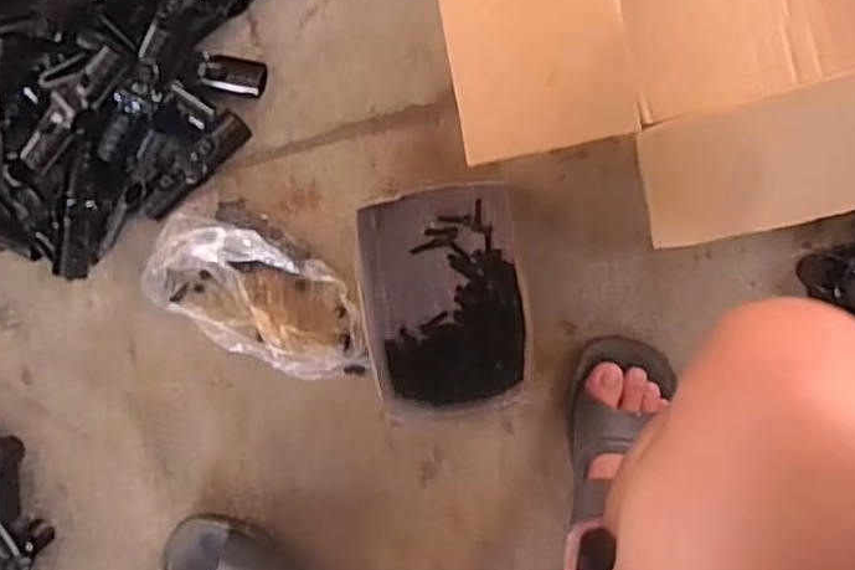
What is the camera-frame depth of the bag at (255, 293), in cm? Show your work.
Edges: (161, 230), (368, 370)
Actual size across the line of sight ≈ 23.5 cm
Size in the image = √((368 - 161)² + (370 - 230)²) = 250 px
Focal length ≈ 770 px
Depth = focal length × actual size / size in the image = 770 × 23.5 / 250 = 72.4 cm
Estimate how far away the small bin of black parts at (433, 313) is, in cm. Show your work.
Edges: (442, 185), (442, 416)
Actual size across the line of sight ≈ 21.0 cm
Size in the image = 416 - 185 = 231 px
Depth = focal length × actual size / size in the image = 770 × 21.0 / 231 = 70.0 cm
